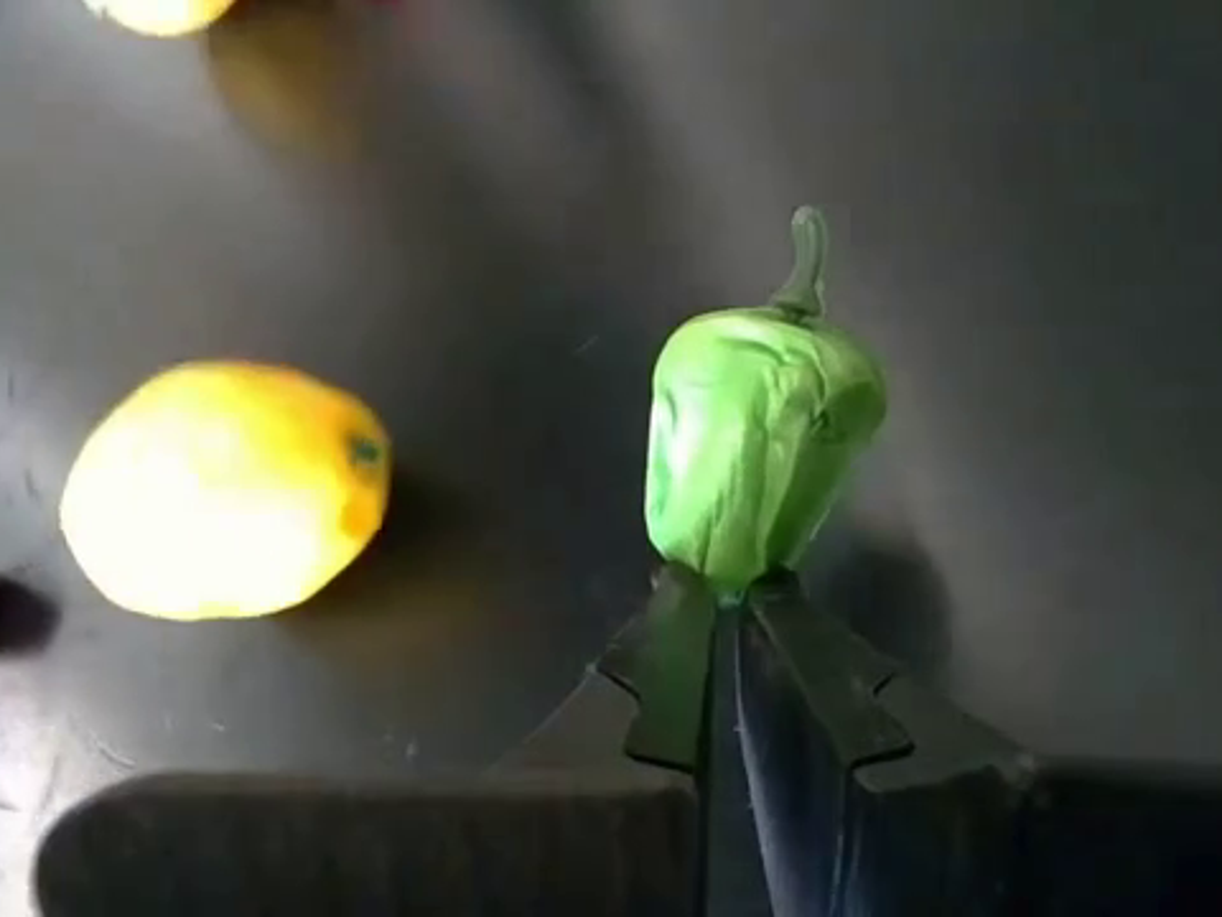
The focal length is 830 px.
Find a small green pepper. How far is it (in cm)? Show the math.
Position in the image: (762, 441)
Opposite edges: (667, 341), (859, 452)
Apparent span = sqrt((859 - 667)**2 + (452 - 341)**2) = 222 px
Real span ~ 3.0 cm
Depth = focal length * real span / apparent span = 830 * 3.0 / 222 = 11.2 cm
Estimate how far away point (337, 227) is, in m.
0.23
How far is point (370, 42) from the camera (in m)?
0.26
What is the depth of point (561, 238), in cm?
20.0
